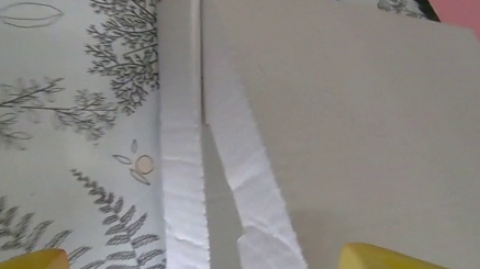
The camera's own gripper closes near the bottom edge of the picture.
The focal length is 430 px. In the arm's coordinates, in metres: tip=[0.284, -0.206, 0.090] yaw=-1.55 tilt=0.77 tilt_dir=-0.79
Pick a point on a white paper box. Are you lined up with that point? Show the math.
White paper box: pixel (364, 124)
Going straight down, the gripper lands at: (87, 216)
Offset right in the image ≈ 0.084 m
Offset up in the image ≈ 0.031 m
Image right, in the arm's axes = (cos(yaw), sin(yaw)) = (cos(-1.55), sin(-1.55)) = (0.021, -1.000)
Image up, in the arm's axes = (-sin(yaw), cos(yaw)) = (1.000, 0.021)
Move = offset right × image right + offset up × image up = 0.084 × (0.021, -1.000) + 0.031 × (1.000, 0.021) = (0.033, -0.083) m
Goal = tip + move = (0.284, -0.206) + (0.033, -0.083) = (0.317, -0.289) m
Length of the move = √(0.033² + (-0.083)²) = 0.089 m
Lined up (within 0.02 m)? 0.089 ≥ 0.02, so no
